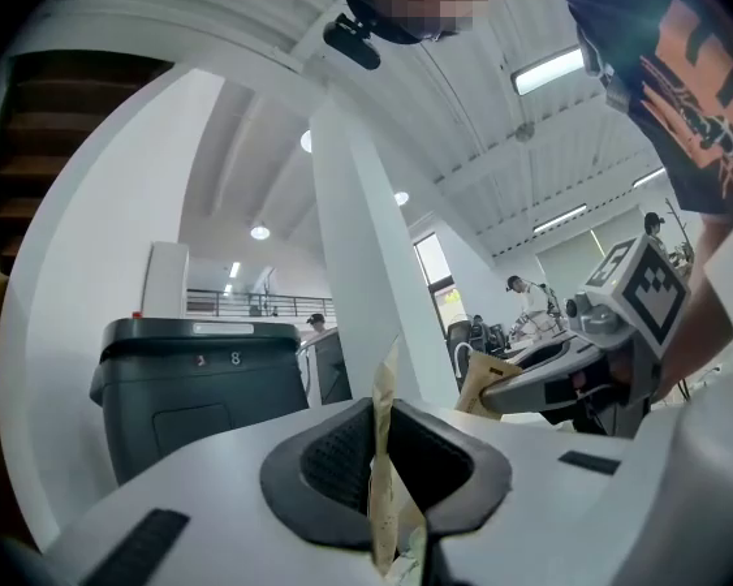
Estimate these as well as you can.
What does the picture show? A gripper holds a thin beige packet in a bright white room, with a dark lidded bin on the left and a person using another gripper device on the right.
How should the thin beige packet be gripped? Gently, without crushing it.
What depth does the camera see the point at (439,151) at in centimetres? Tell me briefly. About 163.4 centimeters from the camera.
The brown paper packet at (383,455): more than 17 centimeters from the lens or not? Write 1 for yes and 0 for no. 0
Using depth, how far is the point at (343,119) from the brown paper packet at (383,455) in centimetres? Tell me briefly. roughly 106.0 centimeters
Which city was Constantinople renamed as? Constantinople became known as Istanbul.
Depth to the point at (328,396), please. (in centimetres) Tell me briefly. 82.5 centimeters.
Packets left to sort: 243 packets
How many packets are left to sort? There are 243 packets left to sort.
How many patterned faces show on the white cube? Two patterned faces are visible on the cube.
